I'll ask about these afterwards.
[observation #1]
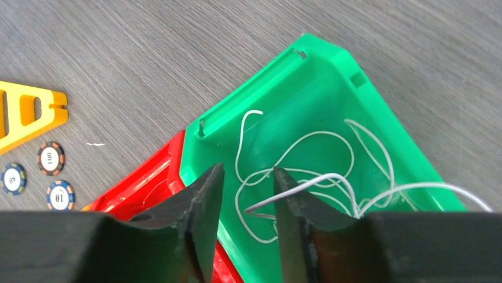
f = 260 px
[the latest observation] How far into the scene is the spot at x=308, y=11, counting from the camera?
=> 0.215 meters
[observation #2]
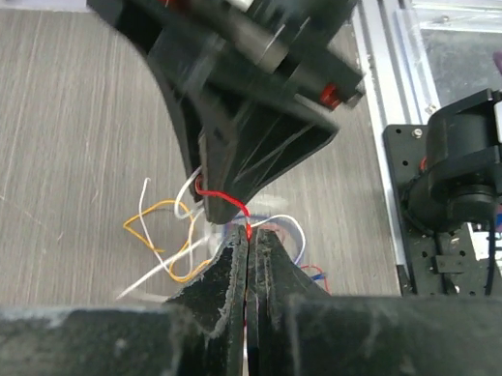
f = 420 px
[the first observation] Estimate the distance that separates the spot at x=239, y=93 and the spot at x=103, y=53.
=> 0.182 meters
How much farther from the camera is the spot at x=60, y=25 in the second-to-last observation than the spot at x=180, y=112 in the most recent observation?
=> 0.109 meters
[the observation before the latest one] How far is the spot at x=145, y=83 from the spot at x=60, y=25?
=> 0.138 meters
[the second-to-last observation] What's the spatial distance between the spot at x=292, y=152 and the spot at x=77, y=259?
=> 0.193 meters
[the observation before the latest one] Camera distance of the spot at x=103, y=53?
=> 0.275 meters
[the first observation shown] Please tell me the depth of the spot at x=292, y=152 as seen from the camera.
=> 0.216 meters
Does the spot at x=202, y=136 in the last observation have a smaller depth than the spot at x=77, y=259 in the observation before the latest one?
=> no
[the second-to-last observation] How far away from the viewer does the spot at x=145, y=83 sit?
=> 0.261 meters
